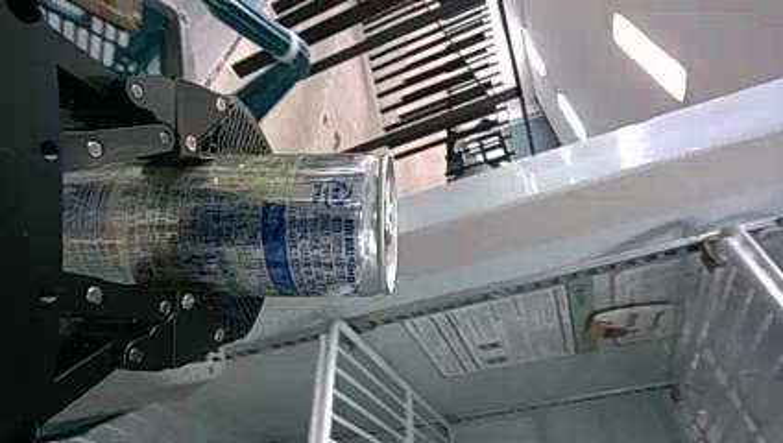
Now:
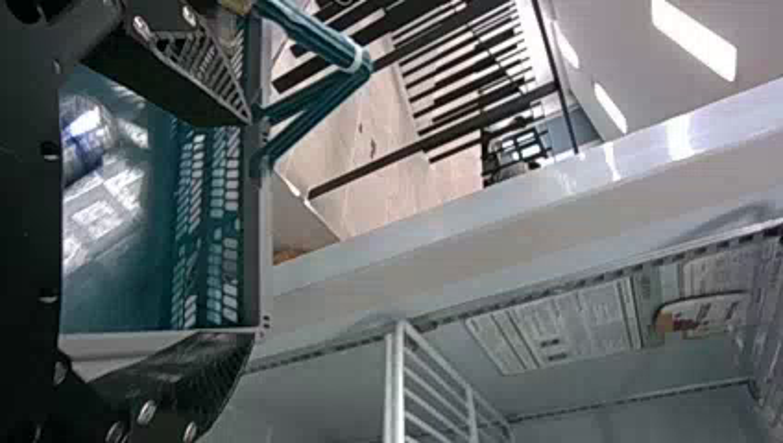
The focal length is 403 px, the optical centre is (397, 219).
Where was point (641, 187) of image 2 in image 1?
[577, 197]
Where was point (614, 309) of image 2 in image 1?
[550, 315]
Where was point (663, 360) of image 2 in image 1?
[596, 365]
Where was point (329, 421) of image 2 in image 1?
[267, 420]
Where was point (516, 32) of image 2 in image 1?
[486, 36]
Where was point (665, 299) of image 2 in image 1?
[598, 308]
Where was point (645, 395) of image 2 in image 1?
[578, 398]
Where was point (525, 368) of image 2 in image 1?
[465, 370]
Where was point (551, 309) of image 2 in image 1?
[490, 313]
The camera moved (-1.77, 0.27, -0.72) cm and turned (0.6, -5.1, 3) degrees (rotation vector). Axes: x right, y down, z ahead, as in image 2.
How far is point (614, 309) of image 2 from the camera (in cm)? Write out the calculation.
Match in image 1: (550, 315)
Lens distortion: small
With the camera's turn undone = (550, 315) rotated by (-0.6, 5.1, -3) degrees = (598, 314)
Parallax in x = 598 - 614 = -16 px
Pixels from centre = 598 - 397 = 201 px
Depth = (focal length · move right - pixels from centre · move ahead) / parallax = (403 · (-1.77) - 201 · (-0.72)) / (-16) = (-713.31 - (-144.72)) / (-16) = -568.59 / (-16) = 35.5 cm
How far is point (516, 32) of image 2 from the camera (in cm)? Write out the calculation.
Match in image 1: (486, 36)
Lens distortion: small
With the camera's turn undone = (486, 36) rotated by (-0.6, 5.1, -3) degrees = (514, 32)
Parallax in x = 514 - 516 = -2 px, too small to triangulate
Depth by eye ≈ 320.9 cm
